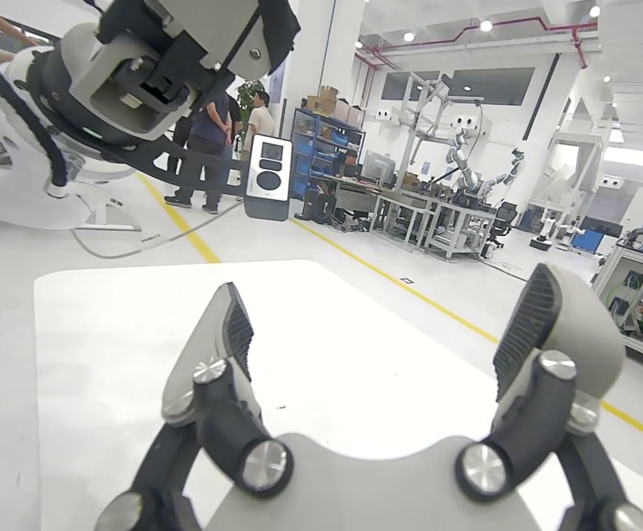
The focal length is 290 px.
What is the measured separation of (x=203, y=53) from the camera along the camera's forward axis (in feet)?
0.501

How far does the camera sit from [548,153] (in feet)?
16.127

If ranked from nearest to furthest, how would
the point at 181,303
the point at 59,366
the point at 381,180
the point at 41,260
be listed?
the point at 59,366, the point at 181,303, the point at 41,260, the point at 381,180

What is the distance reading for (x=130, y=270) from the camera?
0.685 meters

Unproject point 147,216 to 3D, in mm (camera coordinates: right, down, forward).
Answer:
(-1560, -454, 3042)

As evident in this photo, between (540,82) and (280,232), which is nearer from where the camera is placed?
(280,232)

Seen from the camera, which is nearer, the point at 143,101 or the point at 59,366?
the point at 143,101

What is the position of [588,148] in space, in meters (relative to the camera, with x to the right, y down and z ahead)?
(5.156, -2.271, 4.614)

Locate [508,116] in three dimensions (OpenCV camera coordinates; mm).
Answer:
(3806, -3034, 5166)

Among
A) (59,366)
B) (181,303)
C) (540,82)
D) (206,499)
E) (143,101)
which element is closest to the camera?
(143,101)

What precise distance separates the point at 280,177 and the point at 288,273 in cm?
56.7

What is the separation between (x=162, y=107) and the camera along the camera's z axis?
0.567 feet

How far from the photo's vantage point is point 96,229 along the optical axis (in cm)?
258.9

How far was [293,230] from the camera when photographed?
3.693 meters

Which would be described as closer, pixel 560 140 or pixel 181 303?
pixel 181 303

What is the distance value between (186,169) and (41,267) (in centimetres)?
223.0

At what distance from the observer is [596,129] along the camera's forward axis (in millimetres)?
4721

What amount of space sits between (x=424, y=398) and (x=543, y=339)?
0.440 metres

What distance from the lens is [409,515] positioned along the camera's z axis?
48 millimetres

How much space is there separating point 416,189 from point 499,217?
5.232 feet

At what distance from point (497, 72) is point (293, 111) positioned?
14.067ft

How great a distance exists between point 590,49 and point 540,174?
2079 millimetres

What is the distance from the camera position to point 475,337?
80.10 inches
